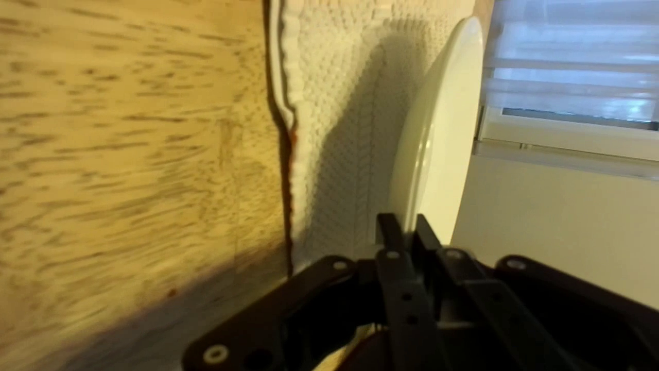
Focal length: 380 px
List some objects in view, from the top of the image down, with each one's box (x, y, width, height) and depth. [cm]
- white sheer curtain: [483, 0, 176, 121]; 171.3 cm
- white cloth: [270, 0, 204, 270]; 17.4 cm

